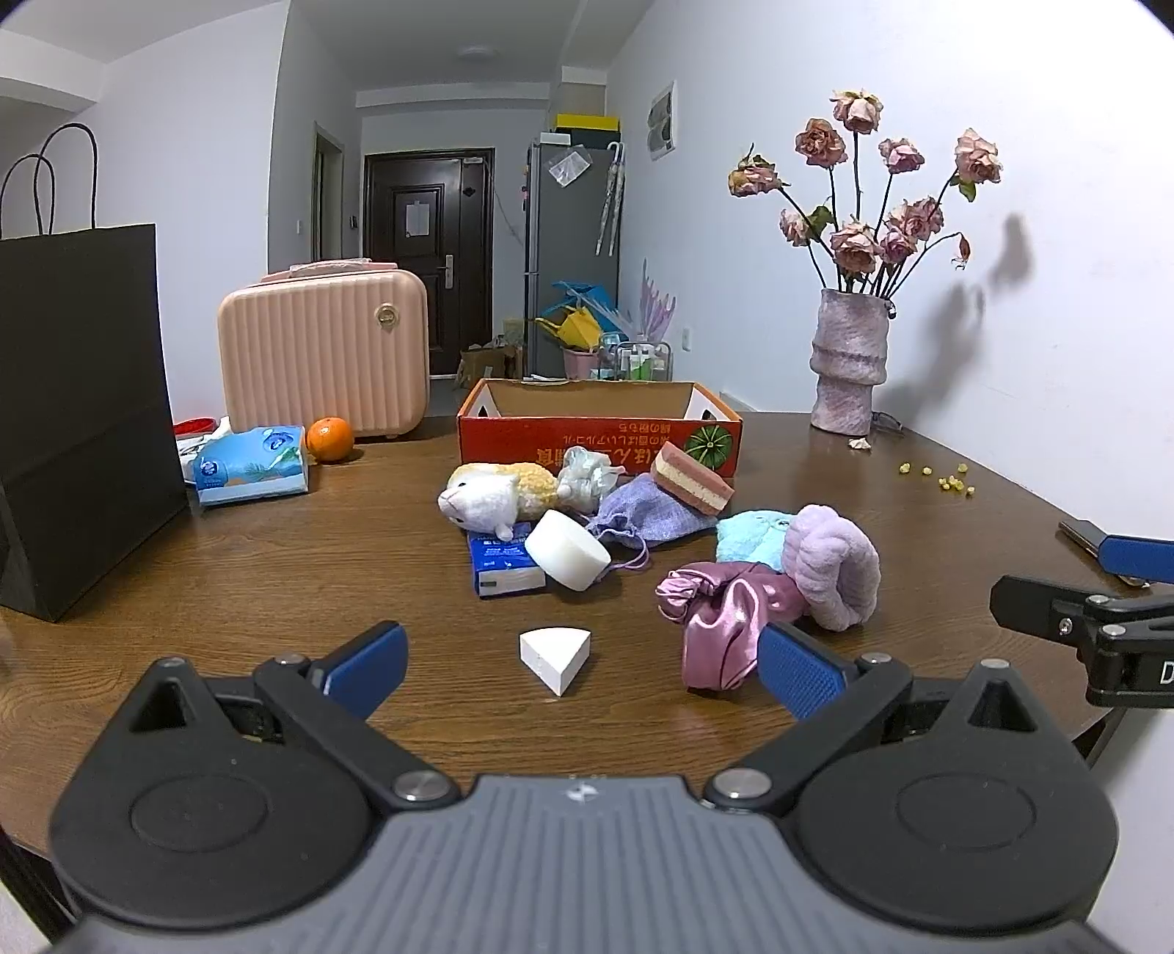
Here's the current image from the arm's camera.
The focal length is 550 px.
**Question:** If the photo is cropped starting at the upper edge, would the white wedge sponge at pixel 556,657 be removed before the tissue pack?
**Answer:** no

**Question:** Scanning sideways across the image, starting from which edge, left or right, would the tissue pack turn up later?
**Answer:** right

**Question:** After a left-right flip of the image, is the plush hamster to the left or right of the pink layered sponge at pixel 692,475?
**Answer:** right

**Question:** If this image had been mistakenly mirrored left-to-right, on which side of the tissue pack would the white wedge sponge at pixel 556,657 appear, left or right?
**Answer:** left

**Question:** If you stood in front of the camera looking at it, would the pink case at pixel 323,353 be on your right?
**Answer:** yes

